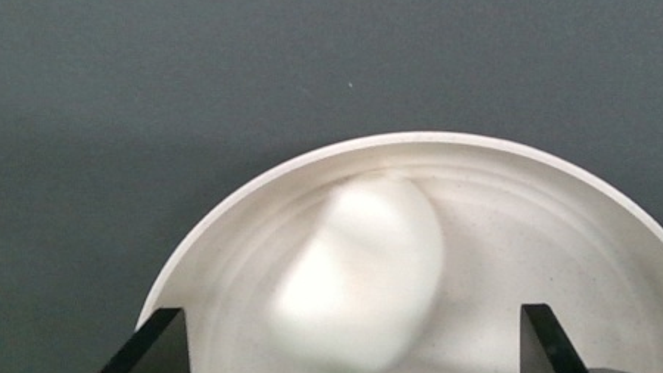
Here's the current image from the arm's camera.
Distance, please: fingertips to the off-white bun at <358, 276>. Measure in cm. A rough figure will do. 3
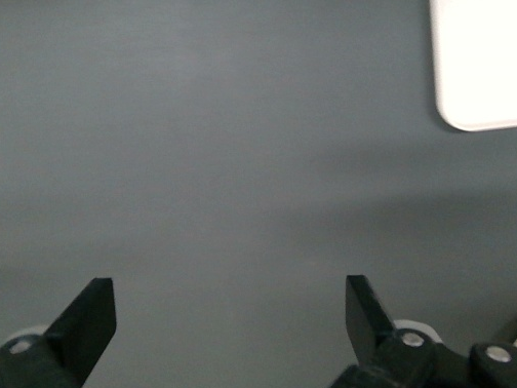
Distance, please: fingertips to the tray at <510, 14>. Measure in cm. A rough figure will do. 41
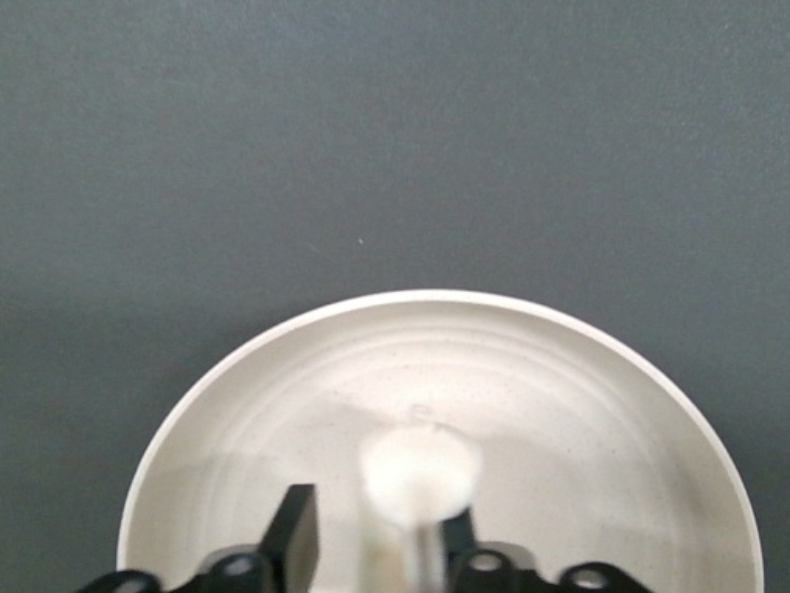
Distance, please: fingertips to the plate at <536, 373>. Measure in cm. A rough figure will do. 7
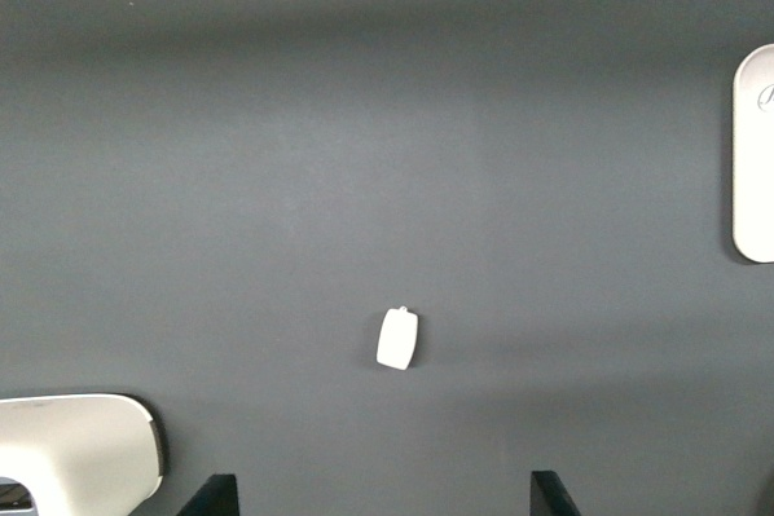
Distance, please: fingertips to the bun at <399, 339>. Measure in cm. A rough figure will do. 40
